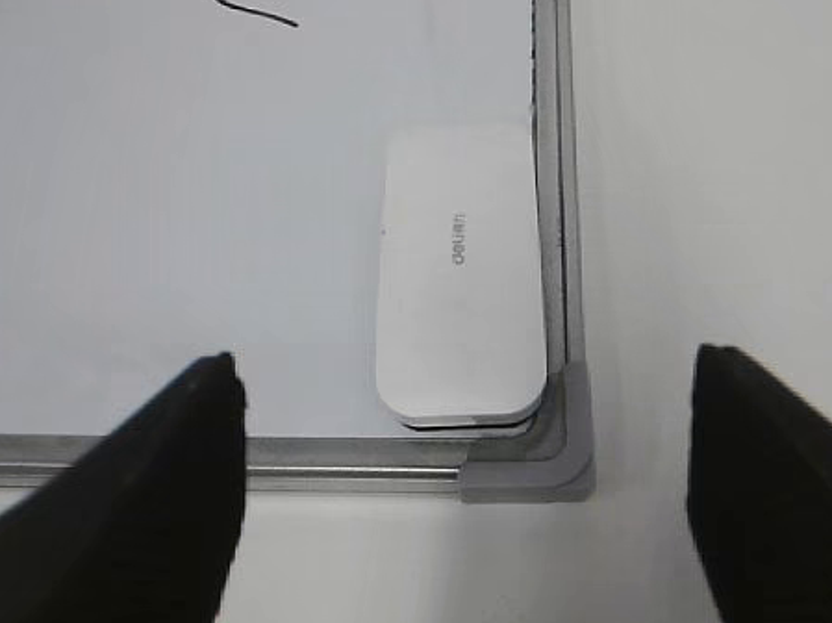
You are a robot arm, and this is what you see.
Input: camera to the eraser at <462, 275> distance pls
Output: roughly 35.3cm
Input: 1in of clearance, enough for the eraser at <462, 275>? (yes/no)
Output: no
